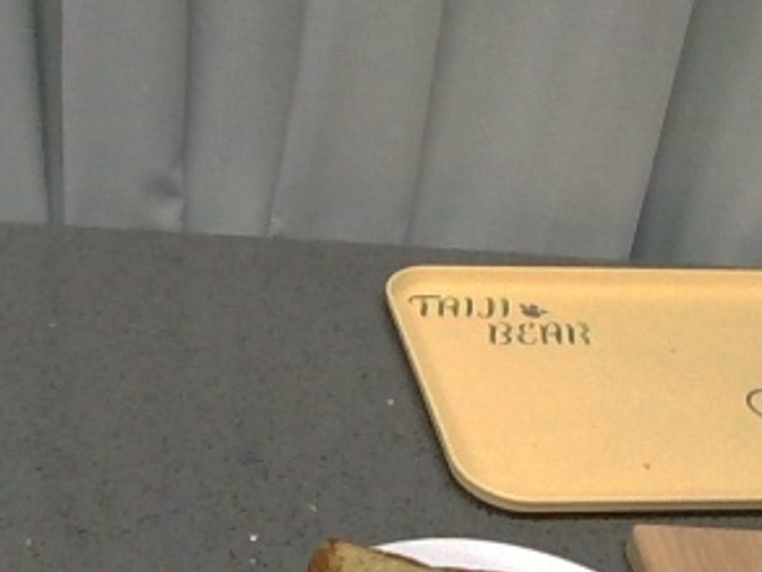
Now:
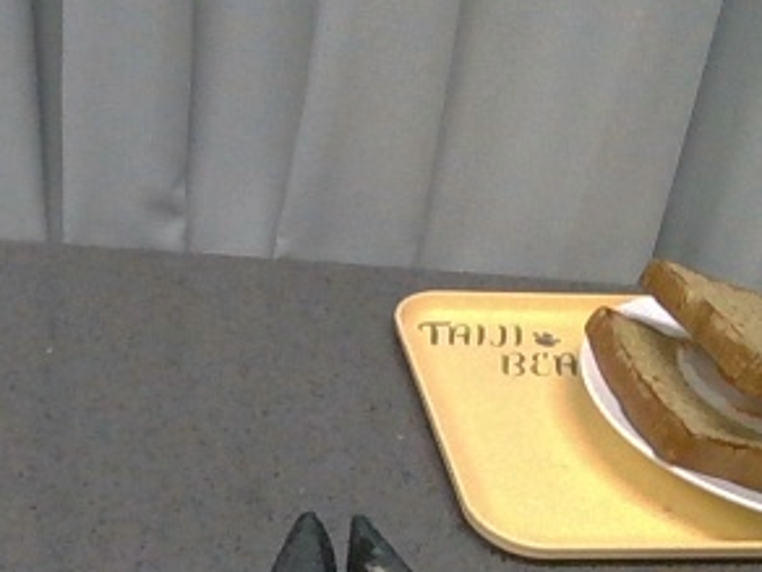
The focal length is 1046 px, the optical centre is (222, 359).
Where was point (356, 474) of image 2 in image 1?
[348, 436]
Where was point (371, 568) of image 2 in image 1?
on the gripper
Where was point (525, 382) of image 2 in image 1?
[512, 351]
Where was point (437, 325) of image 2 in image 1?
[426, 298]
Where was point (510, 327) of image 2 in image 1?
[497, 300]
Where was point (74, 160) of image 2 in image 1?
[74, 143]
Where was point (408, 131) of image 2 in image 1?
[397, 111]
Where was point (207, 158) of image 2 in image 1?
[203, 139]
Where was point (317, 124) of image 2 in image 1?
[308, 104]
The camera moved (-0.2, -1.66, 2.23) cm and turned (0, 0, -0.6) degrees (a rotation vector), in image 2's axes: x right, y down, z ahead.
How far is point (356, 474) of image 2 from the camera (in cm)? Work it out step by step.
Match in image 1: (348, 436)
Lens distortion: small
With the camera's turn undone = (348, 436) rotated by (0, 0, 0.6) degrees = (347, 437)
Parallax in y = 437 - 474 = -37 px
Pixels from centre = 437 - 359 = 78 px
Depth = (focal length · move down - pixels from centre · move ahead) / parallax = (1046 · (-1.66) - 78 · 2.23) / (-37) = (-1736.36 - 173.94) / (-37) = -1910.3 / (-37) = 51.6 cm
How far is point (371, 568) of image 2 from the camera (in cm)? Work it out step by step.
Match in image 1: it moves with the camera, so can't triangulate
Depth by eye ≈ 8.9 cm
